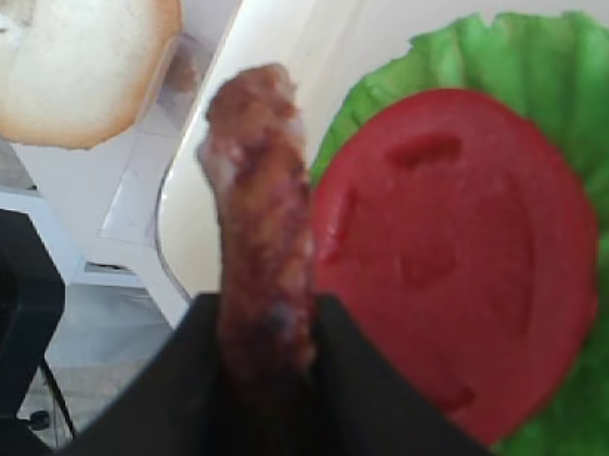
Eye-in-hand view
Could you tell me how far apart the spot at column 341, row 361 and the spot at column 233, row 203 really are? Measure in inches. Somewhere around 1.0 in.
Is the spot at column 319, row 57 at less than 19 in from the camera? Yes
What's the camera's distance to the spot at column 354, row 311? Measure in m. About 0.184 m.
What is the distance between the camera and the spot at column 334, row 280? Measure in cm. The spot at column 334, row 280 sits about 19.1 cm away.
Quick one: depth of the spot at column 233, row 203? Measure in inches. 3.7 in from the camera.
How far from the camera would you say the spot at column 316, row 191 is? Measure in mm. I'd estimate 198 mm.
